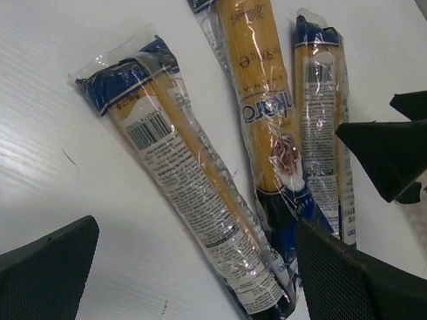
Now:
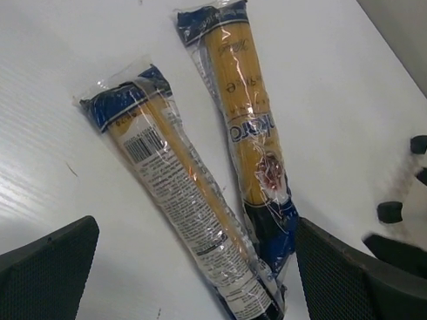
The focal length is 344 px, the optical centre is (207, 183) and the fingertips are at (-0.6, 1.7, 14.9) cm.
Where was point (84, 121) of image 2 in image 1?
[81, 102]
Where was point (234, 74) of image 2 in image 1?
[249, 46]
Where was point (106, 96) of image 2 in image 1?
[105, 75]
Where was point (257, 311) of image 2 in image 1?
[268, 303]
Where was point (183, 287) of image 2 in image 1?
[191, 278]
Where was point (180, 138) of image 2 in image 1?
[189, 121]
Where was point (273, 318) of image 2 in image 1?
[284, 310]
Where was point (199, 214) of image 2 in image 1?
[209, 205]
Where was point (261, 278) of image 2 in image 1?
[273, 269]
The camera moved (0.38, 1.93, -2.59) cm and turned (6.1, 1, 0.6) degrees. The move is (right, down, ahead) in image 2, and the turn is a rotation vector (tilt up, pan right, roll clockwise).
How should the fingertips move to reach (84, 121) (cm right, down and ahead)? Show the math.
Match in image 1: (81, 102)
Lens distortion: small
Corrected for the turn = (81, 102) rotated by (-6.1, -1, -0.6) degrees = (76, 141)
Parallax in y = 141 - 121 = 20 px
Pixels from centre = 141 - 183 = -42 px
Depth = (focal length * move down - pixels from centre * move ahead) / parallax = (344 * 1.93 - (-42) * (-2.59)) / 20 = (663.92 - 108.78) / 20 = 555.14 / 20 = 27.8 cm
Right of the camera = (x - centre x) * depth / focal length = (84 - 207) * 27.8 / 344 = -9.9 cm
Down from the camera = (y - centre y) * depth / focal length = (121 - 183) * 27.8 / 344 = -5.0 cm
From the fingertips = (right, down, depth) - fingertips = (-9.9, -5.0, 27.8) - (-0.6, 1.7, 14.9) = (-9.3, -6.7, 12.9) cm
Between the fingers? no
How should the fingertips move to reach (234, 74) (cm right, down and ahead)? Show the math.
Match in image 1: (249, 46)
Lens distortion: small
Corrected for the turn = (249, 46) rotated by (-6.1, -1, -0.6) degrees = (240, 87)
Parallax in y = 87 - 74 = 13 px
Pixels from centre = 87 - 183 = -96 px
Depth = (focal length * move down - pixels from centre * move ahead) / parallax = (344 * 1.93 - (-96) * (-2.59)) / 13 = (663.92 - 248.64) / 13 = 415.28 / 13 = 31.9 cm
Right of the camera = (x - centre x) * depth / focal length = (234 - 207) * 31.9 / 344 = 2.5 cm
Down from the camera = (y - centre y) * depth / focal length = (74 - 183) * 31.9 / 344 = -10.1 cm
From the fingertips = (right, down, depth) - fingertips = (2.5, -10.1, 31.9) - (-0.6, 1.7, 14.9) = (3.1, -11.8, 17.0) cm
Between the fingers? no
